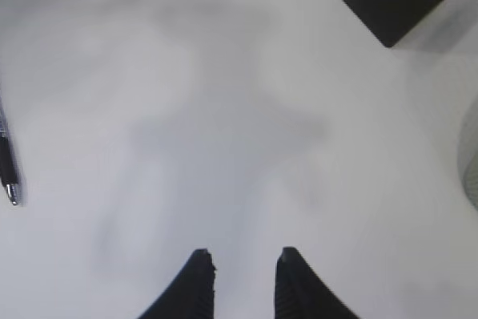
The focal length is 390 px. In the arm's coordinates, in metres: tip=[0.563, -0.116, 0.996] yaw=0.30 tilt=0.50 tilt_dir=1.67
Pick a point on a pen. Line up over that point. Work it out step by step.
Pen: at (2, 151)
Where the gripper would land: (211, 223)
Error right in the picture ≈ -0.162 m
Error up in the picture ≈ 0.058 m
Picture right, in the arm's axes = (cos(yaw), sin(yaw)) = (cos(0.30), sin(0.30)) = (0.955, 0.296)
Picture up, in the arm's axes = (-sin(yaw), cos(yaw)) = (-0.296, 0.955)
Move = error right · picture right + error up · picture up = -0.162 · (0.955, 0.296) + 0.058 · (-0.296, 0.955) = (-0.172, 0.007) m
New position = tip + move = (0.563, -0.116) + (-0.172, 0.007) = (0.391, -0.109) m
Distance to move = √((-0.172)² + 0.007²) = 0.172 m
Lined up to begin with (within 0.02 m)? 0.172 ≥ 0.02, so no
